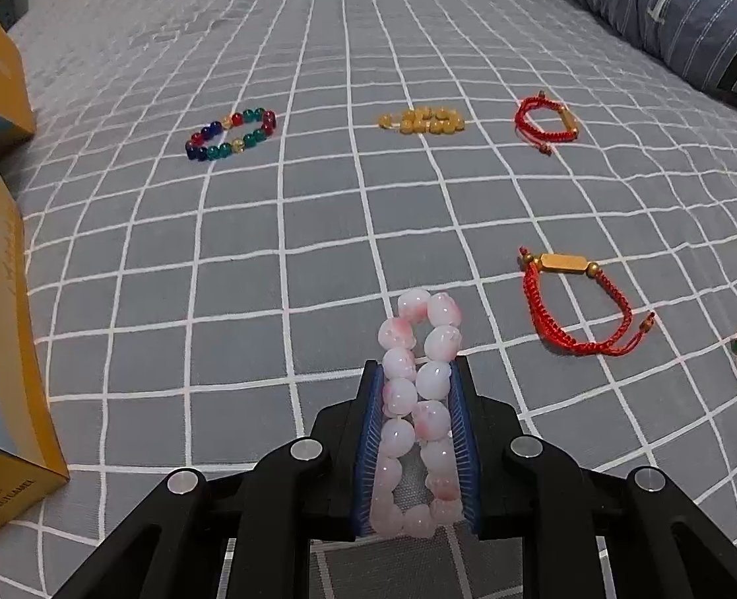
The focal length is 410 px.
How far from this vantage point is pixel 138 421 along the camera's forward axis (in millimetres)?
162

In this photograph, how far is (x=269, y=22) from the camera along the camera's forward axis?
0.457m

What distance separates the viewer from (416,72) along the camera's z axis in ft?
1.126

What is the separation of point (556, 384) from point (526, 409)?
0.020 metres

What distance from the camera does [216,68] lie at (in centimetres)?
36.7

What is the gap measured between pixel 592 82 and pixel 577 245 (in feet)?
0.891

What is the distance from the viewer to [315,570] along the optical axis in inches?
5.03

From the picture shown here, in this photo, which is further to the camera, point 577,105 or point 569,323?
point 577,105

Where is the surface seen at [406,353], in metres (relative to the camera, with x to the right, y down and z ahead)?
(0.012, 0.017, 0.124)

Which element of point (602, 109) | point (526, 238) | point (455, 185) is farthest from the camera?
point (602, 109)

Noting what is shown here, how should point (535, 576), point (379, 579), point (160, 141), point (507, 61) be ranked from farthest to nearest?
point (507, 61) > point (160, 141) > point (379, 579) > point (535, 576)

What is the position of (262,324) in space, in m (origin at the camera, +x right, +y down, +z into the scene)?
(-0.052, 0.012, 0.192)

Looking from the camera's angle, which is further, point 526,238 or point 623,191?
point 623,191

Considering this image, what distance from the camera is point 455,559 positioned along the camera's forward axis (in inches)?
5.08

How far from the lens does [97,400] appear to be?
167 millimetres

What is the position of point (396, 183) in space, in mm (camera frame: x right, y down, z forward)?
(17, -72, 244)

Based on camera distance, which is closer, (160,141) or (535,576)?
(535,576)

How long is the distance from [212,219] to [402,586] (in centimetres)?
21.2

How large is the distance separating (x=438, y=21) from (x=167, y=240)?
471mm

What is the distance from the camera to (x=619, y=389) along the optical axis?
0.551 ft

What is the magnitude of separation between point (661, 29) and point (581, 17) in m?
0.191

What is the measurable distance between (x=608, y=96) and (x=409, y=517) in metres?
0.429

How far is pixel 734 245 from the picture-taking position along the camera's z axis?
217 millimetres
